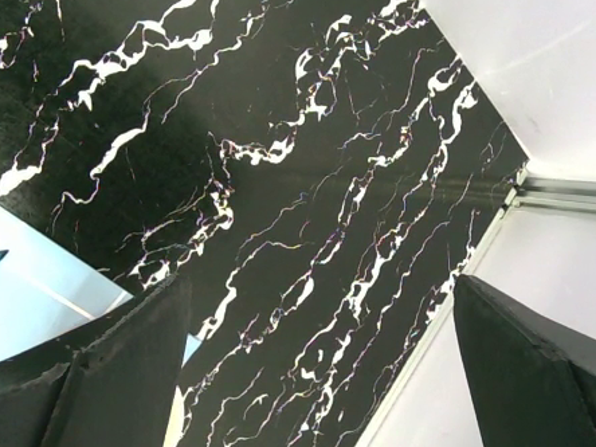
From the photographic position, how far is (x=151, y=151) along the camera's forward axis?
0.392m

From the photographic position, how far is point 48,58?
1.159 ft

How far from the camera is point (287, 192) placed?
1.474 ft

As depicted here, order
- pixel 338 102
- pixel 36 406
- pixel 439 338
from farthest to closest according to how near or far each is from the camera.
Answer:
pixel 439 338, pixel 338 102, pixel 36 406

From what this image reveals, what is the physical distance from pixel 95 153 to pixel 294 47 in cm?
18.0

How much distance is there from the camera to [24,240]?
35.7 centimetres

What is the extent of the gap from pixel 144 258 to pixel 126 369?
306mm

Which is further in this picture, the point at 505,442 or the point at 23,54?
the point at 23,54

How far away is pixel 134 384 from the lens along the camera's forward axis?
0.354 feet

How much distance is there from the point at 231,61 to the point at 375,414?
36.1 centimetres

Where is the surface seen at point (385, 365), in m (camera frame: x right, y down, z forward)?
(0.088, 0.143, 0.525)

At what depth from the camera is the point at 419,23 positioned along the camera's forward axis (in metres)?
0.494

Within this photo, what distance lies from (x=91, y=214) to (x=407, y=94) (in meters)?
0.301

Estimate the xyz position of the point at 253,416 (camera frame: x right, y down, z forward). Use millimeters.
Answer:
(-39, 167, 459)

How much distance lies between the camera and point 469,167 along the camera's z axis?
548mm

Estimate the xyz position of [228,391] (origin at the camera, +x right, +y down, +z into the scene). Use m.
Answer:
(-0.057, 0.140, 0.445)

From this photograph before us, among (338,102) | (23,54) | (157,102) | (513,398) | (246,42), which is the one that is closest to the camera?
(513,398)

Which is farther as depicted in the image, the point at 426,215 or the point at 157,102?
the point at 426,215

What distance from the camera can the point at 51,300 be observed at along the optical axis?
37.1cm

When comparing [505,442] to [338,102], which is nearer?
[505,442]

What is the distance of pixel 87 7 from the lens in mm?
360

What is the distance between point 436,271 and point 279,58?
0.885 ft

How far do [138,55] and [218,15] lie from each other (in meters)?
0.070
